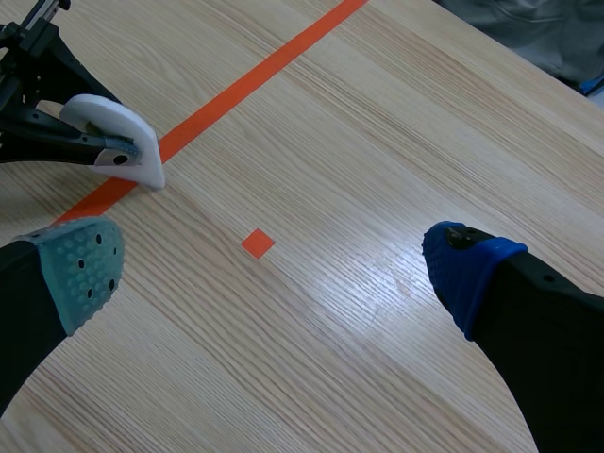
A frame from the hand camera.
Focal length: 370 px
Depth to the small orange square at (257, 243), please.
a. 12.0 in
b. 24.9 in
a
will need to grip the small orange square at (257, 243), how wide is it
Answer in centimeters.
2.0 cm
